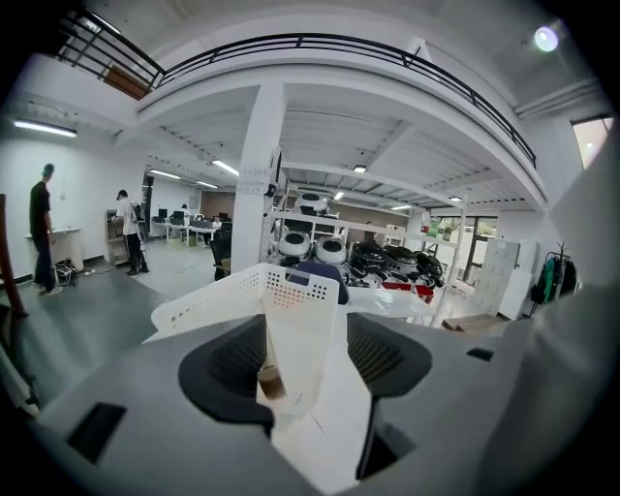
Query: Checking: how far is point (313, 173) from point (433, 314) (m)? Leave out the unit.
Result: 2.02
Query: Tell me the distance from the viewpoint to point (264, 147). (in m) Leave out the unit.
Result: 1.03
Query: So how far away from us is point (433, 314) in this picture (m)? Leave out the unit.
Result: 1.28
